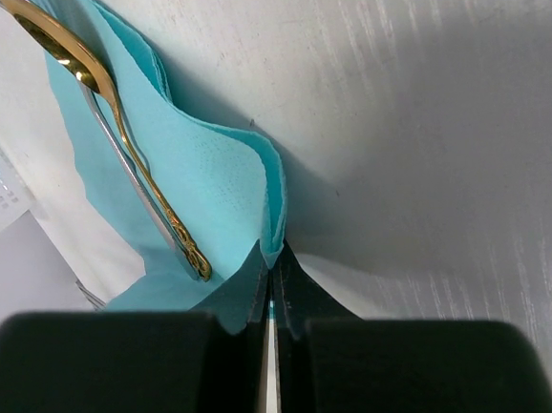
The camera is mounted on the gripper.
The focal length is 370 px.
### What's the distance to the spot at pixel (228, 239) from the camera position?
roughly 7.0 in

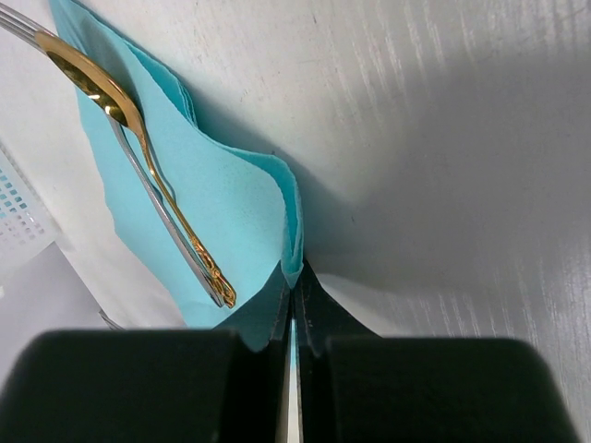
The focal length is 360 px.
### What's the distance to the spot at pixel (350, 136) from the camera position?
roughly 3.9 in

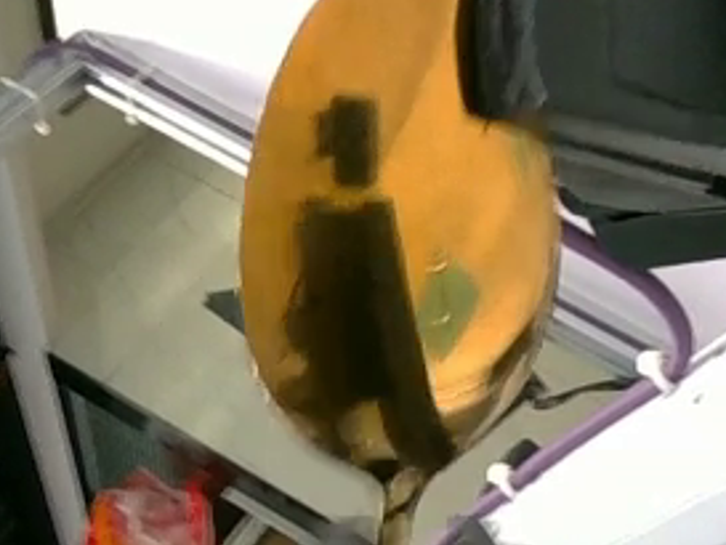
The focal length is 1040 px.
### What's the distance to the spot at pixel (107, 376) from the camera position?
roughly 133.8 in

